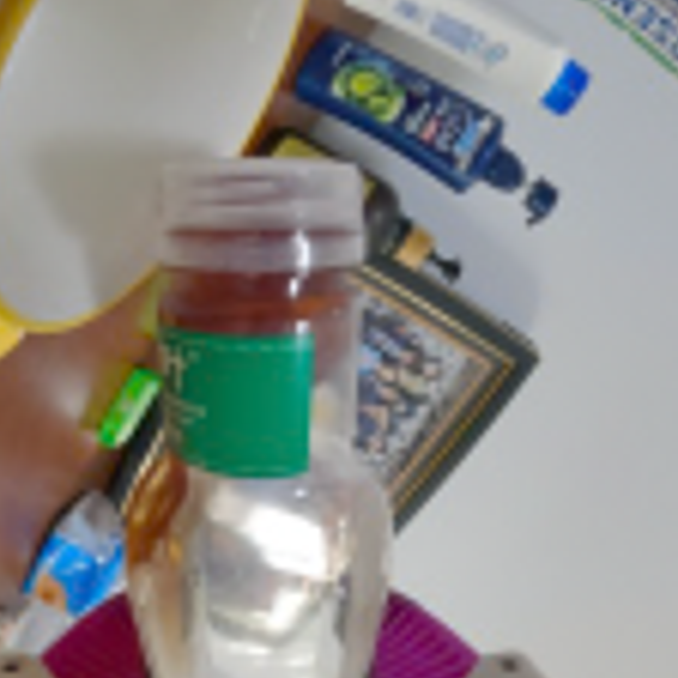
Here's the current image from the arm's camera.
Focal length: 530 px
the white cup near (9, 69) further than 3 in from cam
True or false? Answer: False.
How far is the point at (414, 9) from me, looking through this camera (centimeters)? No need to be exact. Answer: 34 cm.
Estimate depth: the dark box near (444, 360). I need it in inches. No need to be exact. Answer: 23 in.
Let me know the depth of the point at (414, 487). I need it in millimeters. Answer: 611 mm.
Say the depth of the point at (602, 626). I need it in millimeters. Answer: 705 mm.
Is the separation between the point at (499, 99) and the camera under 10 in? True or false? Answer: False.
